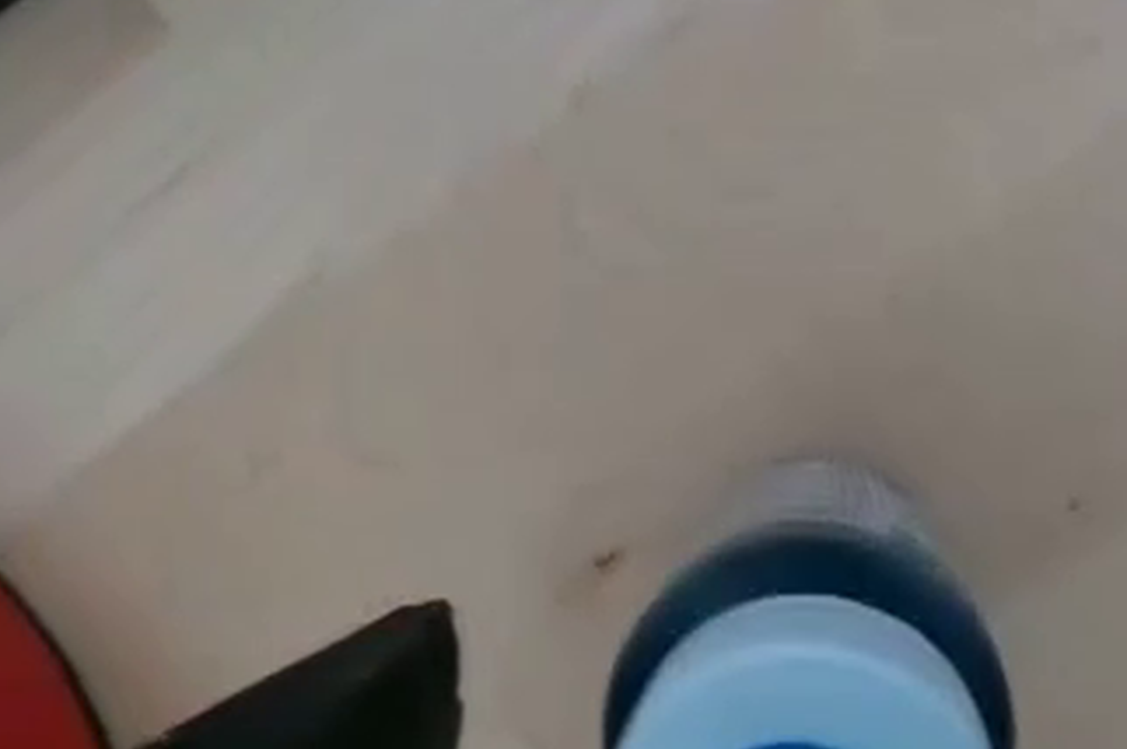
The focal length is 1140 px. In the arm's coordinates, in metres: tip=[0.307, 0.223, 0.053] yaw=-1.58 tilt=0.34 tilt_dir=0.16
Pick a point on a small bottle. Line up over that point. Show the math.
Small bottle: at (810, 729)
Spot straight below the gripper: (835, 621)
Error right in the image ≈ -0.003 m
Error up in the image ≈ 0.000 m
Image right, in the arm's axes = (cos(yaw), sin(yaw)) = (cos(-1.58), sin(-1.58)) = (-0.009, -1.000)
Image up, in the arm's axes = (-sin(yaw), cos(yaw)) = (1.000, -0.009)
Move = error right × image right + error up × image up = -0.003 × (-0.009, -1.000) + 0.000 × (1.000, -0.009) = (0.000, 0.003) m
New position = tip + move = (0.307, 0.223) + (0.000, 0.003) = (0.307, 0.226) m
Length of the move = √(0.000² + 0.003²) = 0.003 m
Lined up already (within 0.02 m)? 0.003 < 0.02, so yes
